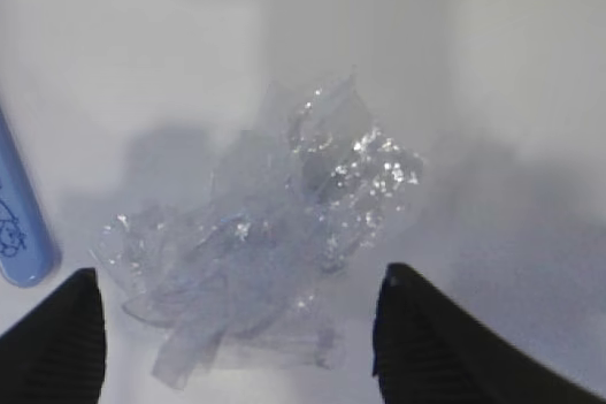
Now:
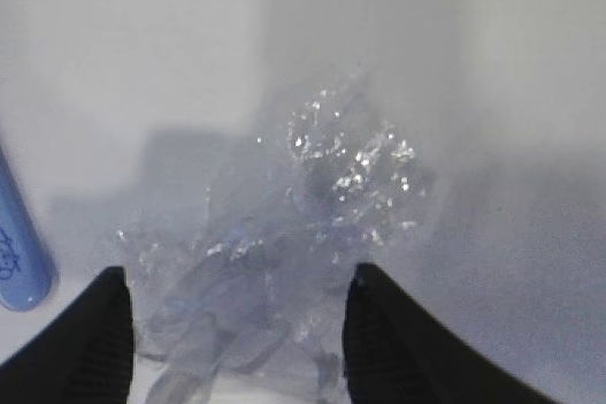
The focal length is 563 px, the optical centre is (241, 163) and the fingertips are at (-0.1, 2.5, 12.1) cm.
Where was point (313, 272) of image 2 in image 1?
[311, 251]
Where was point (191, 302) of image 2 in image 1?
[196, 273]
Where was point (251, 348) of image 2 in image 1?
[253, 315]
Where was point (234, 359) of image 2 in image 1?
[237, 325]
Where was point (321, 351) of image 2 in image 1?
[320, 321]
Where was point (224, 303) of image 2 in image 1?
[227, 275]
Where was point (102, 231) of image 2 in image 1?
[105, 216]
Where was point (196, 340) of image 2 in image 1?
[201, 307]
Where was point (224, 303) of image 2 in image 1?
[227, 275]
